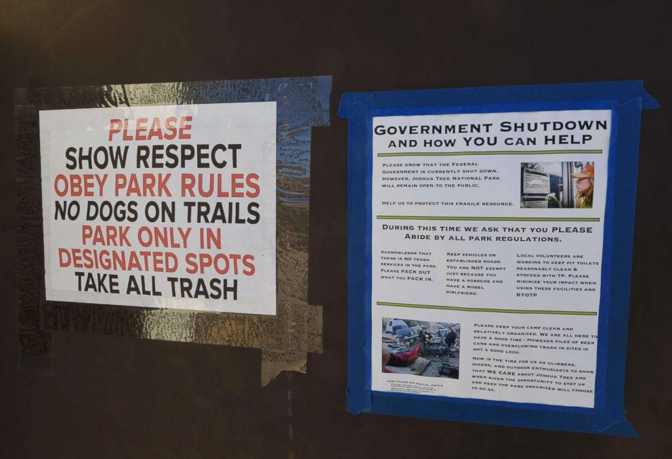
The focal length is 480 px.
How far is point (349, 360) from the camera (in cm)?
49.6
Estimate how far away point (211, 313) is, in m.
0.516
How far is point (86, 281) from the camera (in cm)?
53.5
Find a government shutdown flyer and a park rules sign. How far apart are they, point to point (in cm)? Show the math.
Government shutdown flyer: at (488, 254), depth ≈ 45.9 cm
Park rules sign: at (160, 206), depth ≈ 51.1 cm
Gap in the image plane ≈ 33.6 cm
Depth gap = 51.1 - 45.9 = 5.2 cm
Total distance = √(gap in the image plane² + depth gap²) = √(33.6² + 5.2²) = 34.0 cm
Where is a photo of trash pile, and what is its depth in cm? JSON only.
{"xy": [421, 348], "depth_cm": 47.7}
